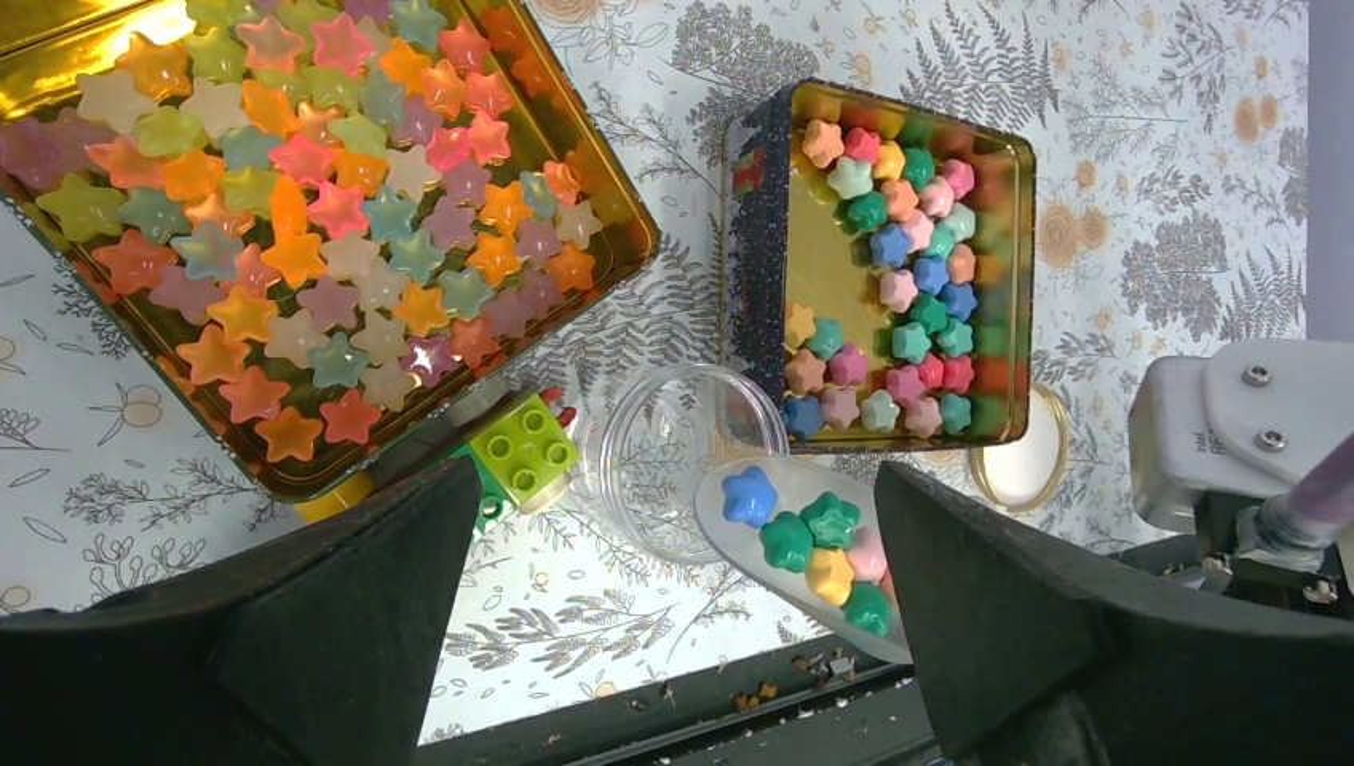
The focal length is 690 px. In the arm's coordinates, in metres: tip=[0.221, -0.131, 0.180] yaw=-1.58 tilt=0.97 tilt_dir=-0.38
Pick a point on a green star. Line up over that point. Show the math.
Green star: pixel (147, 211)
Where the gripper would land: (522, 440)
Gap right in the image ≈ -0.122 m
Gap up in the image ≈ 0.080 m
Image right, in the arm's axes = (cos(yaw), sin(yaw)) = (cos(-1.58), sin(-1.58)) = (-0.009, -1.000)
Image up, in the arm's axes = (-sin(yaw), cos(yaw)) = (1.000, -0.009)
Move = gap right × image right + gap up × image up = -0.122 × (-0.009, -1.000) + 0.080 × (1.000, -0.009) = (0.081, 0.121) m
Target = tip + move = (0.221, -0.131) + (0.081, 0.121) = (0.302, -0.010) m
Length of the move = √(0.081² + 0.121²) = 0.146 m
Already lined up (within 0.02 m)? 0.146 ≥ 0.02, so no
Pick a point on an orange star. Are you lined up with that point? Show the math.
Orange star: pixel (289, 431)
Where the gripper would land: (522, 440)
Gap right in the image ≈ -0.078 m
Gap up in the image ≈ 0.003 m
Image right, in the arm's axes = (cos(yaw), sin(yaw)) = (cos(-1.58), sin(-1.58)) = (-0.009, -1.000)
Image up, in the arm's axes = (-sin(yaw), cos(yaw)) = (1.000, -0.009)
Move = gap right × image right + gap up × image up = -0.078 × (-0.009, -1.000) + 0.003 × (1.000, -0.009) = (0.004, 0.078) m
Target = tip + move = (0.221, -0.131) + (0.004, 0.078) = (0.225, -0.053) m
Length of the move = √(0.004² + 0.078²) = 0.078 m
Lined up (within 0.02 m)? 0.078 ≥ 0.02, so no
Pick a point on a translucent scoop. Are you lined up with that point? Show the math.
Translucent scoop: pixel (802, 479)
Where the gripper would land: (522, 440)
Gap right in the image ≈ 0.103 m
Gap up in the image ≈ -0.016 m
Image right, in the arm's axes = (cos(yaw), sin(yaw)) = (cos(-1.58), sin(-1.58)) = (-0.009, -1.000)
Image up, in the arm's axes = (-sin(yaw), cos(yaw)) = (1.000, -0.009)
Move = gap right × image right + gap up × image up = 0.103 × (-0.009, -1.000) + (-0.016) × (1.000, -0.009) = (-0.017, -0.103) m
Target = tip + move = (0.221, -0.131) + (-0.017, -0.103) = (0.204, -0.234) m
Length of the move = √((-0.017)² + (-0.103)²) = 0.104 m
Lined up (within 0.02 m)? 0.104 ≥ 0.02, so no
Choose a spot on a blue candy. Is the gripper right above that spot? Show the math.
Blue candy: pixel (749, 493)
Where the gripper would land: (522, 440)
Gap right in the image ≈ 0.077 m
Gap up in the image ≈ -0.019 m
Image right, in the arm's axes = (cos(yaw), sin(yaw)) = (cos(-1.58), sin(-1.58)) = (-0.009, -1.000)
Image up, in the arm's axes = (-sin(yaw), cos(yaw)) = (1.000, -0.009)
Move = gap right × image right + gap up × image up = 0.077 × (-0.009, -1.000) + (-0.019) × (1.000, -0.009) = (-0.020, -0.077) m
Target = tip + move = (0.221, -0.131) + (-0.020, -0.077) = (0.201, -0.208) m
Length of the move = √((-0.020)² + (-0.077)²) = 0.080 m
Lined up (within 0.02 m)? 0.080 ≥ 0.02, so no
